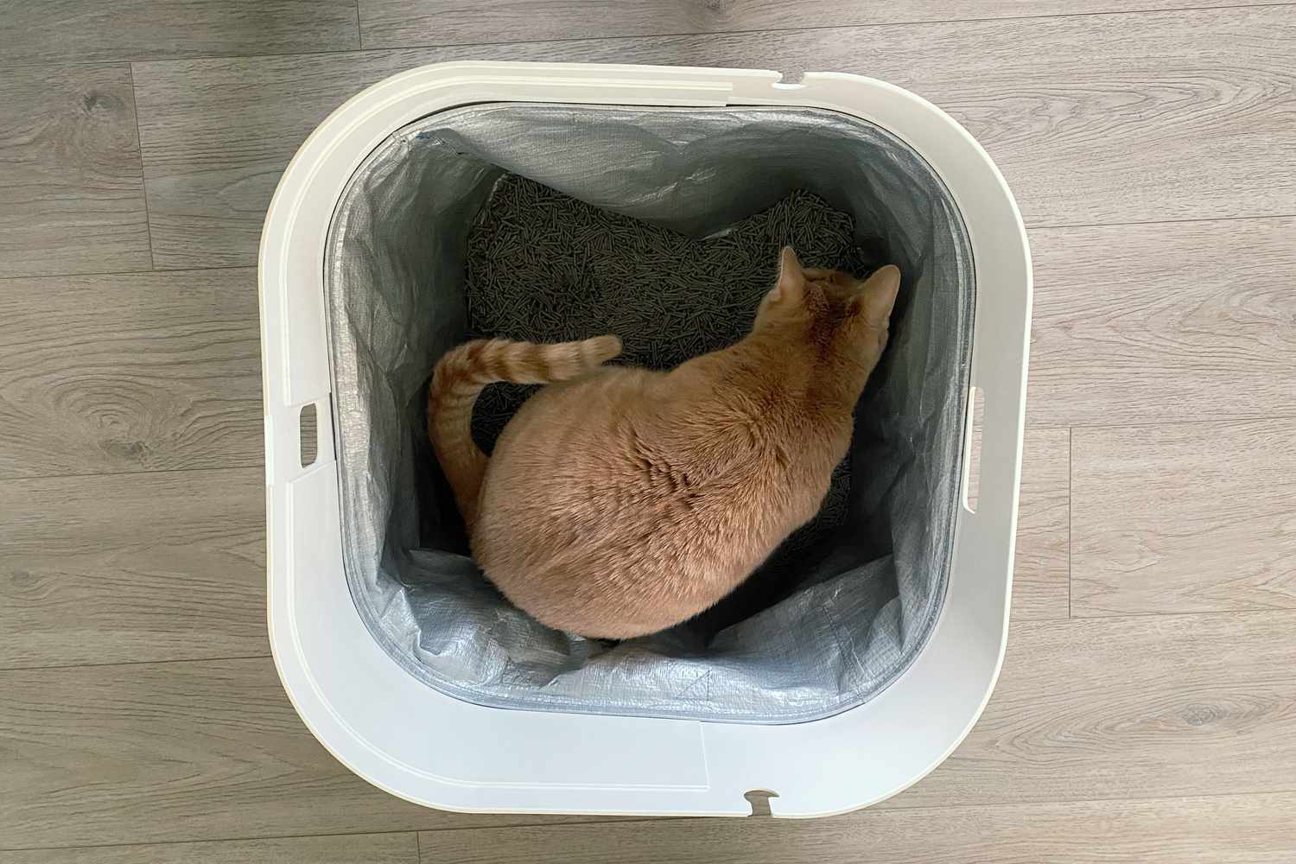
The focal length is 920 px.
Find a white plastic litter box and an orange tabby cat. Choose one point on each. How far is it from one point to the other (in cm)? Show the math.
White plastic litter box: pixel (591, 741), depth ~ 62.9 cm
Orange tabby cat: pixel (657, 454), depth ~ 61.7 cm
Gap across the image ~ 20.2 cm
Depth gap = 62.9 - 61.7 = 1.2 cm
Straight-line distance = sqrt(gap across the image**2 + depth gap**2) = sqrt(20.2**2 + 1.2**2) = 20.2 cm
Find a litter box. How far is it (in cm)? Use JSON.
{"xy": [663, 695], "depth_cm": 66.2}
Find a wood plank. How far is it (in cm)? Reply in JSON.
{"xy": [1042, 527], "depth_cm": 78.7}
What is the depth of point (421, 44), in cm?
73.6
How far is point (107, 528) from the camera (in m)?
0.785
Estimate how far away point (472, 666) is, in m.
0.666
